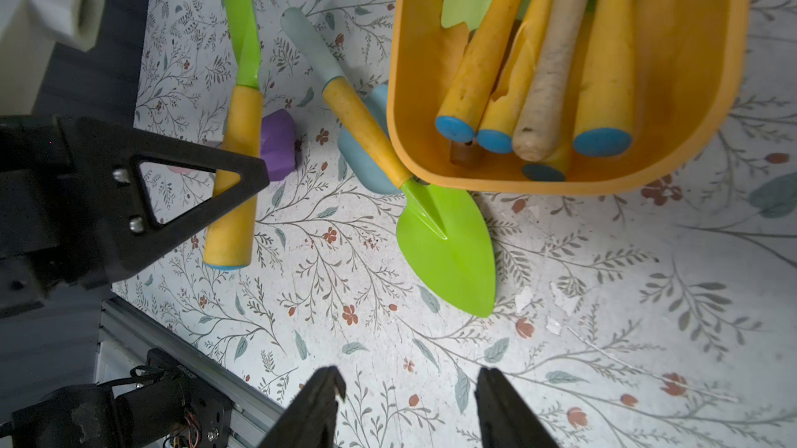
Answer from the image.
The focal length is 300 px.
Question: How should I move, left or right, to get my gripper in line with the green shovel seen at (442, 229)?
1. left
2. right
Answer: 2

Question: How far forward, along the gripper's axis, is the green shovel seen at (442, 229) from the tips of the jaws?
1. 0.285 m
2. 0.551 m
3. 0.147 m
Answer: 3

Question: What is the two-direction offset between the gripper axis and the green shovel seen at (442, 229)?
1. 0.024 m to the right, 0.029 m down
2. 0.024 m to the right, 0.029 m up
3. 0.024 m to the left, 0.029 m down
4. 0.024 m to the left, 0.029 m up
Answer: 1

